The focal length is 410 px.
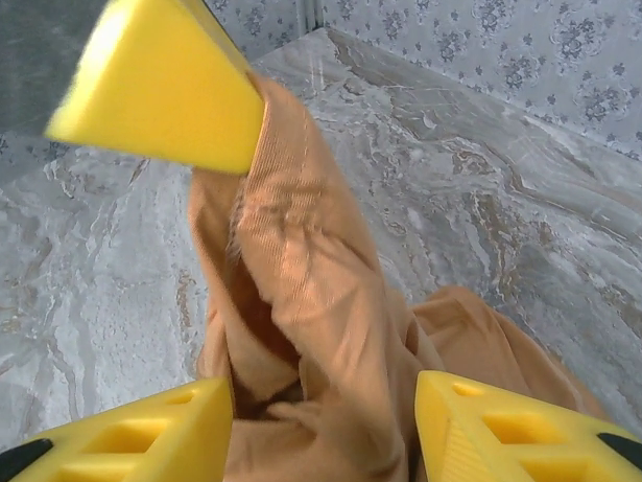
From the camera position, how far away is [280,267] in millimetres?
100

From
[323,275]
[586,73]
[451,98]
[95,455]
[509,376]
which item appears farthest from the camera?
[451,98]

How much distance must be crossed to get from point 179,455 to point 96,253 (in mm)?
462

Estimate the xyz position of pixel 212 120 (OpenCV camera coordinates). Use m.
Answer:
(-0.021, -0.024, 0.080)

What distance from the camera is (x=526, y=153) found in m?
0.514

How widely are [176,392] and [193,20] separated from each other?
0.071m

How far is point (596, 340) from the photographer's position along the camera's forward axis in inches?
14.13

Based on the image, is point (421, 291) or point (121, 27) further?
point (421, 291)

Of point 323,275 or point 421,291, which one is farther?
point 421,291

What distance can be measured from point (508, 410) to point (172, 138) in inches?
3.12

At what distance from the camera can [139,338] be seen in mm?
391

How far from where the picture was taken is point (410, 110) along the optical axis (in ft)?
1.923

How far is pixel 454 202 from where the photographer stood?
1.546 ft

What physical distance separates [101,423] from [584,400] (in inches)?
14.63

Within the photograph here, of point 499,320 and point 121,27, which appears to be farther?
point 499,320

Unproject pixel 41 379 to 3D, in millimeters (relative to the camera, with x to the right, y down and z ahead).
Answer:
(-258, 127, 372)

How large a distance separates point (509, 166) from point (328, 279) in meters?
0.471

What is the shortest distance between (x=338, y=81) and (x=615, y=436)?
65.0 cm

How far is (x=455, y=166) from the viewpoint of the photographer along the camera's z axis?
50.7cm

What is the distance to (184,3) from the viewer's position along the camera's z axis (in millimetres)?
74

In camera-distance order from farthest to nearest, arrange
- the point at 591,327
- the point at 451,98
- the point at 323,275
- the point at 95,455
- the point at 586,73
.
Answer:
the point at 451,98, the point at 586,73, the point at 591,327, the point at 323,275, the point at 95,455

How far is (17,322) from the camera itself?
0.412 metres

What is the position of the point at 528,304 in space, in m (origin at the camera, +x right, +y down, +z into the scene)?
(0.197, 0.060, 0.385)
